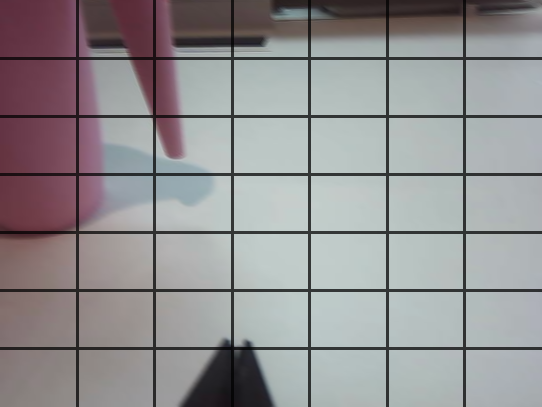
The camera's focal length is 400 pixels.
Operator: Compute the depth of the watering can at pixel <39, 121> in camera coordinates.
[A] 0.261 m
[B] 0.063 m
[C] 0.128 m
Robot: [A] 0.261 m
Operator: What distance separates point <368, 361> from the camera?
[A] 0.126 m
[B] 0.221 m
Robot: [B] 0.221 m
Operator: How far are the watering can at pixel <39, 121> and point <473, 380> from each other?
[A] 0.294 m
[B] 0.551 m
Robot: [A] 0.294 m
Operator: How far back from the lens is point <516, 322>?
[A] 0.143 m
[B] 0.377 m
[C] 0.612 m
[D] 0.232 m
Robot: [D] 0.232 m
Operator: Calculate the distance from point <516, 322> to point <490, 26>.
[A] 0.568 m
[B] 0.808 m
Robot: [A] 0.568 m
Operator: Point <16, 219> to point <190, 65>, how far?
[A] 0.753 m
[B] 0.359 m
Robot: [B] 0.359 m
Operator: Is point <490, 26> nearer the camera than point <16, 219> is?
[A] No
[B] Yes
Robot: [A] No
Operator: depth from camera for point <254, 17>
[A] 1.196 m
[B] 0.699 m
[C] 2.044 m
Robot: [B] 0.699 m
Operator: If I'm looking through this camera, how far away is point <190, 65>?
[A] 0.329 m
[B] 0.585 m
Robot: [B] 0.585 m
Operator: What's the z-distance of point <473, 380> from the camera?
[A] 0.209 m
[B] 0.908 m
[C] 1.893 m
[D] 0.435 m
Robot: [A] 0.209 m
